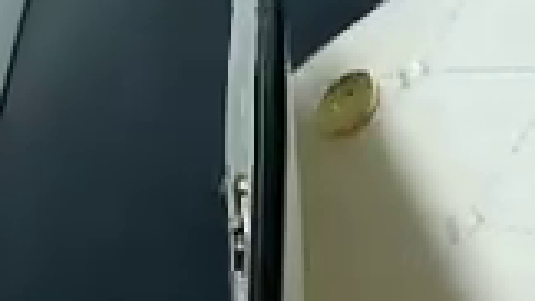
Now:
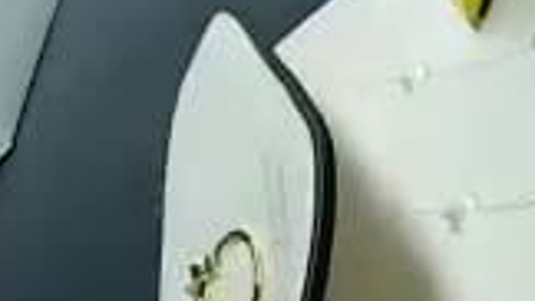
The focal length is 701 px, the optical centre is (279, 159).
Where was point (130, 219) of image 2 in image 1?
[160, 196]
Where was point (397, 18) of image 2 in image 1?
out of view
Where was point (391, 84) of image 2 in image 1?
out of view
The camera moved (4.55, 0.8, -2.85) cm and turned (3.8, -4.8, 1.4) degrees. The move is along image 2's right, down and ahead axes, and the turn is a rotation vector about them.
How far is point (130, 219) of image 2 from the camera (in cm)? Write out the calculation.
Match in image 1: (160, 196)
Lens distortion: small
With the camera's turn undone = (160, 196) rotated by (-3.8, 4.8, -1.4) degrees = (221, 244)
Disparity in x = 221 - 130 = 91 px
Pixels from centre = 221 - 279 = -58 px
Depth = (focal length * move right - pixels from centre * move ahead) / disparity = (701 * 4.55 - (-58) * (-2.85)) / 91 = (3189.55 - 165.3) / 91 = 3024.25 / 91 = 33.2 cm
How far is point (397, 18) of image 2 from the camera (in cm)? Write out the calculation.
Match in image 1: out of view, so can't triangulate
Estimated depth: about 18.6 cm
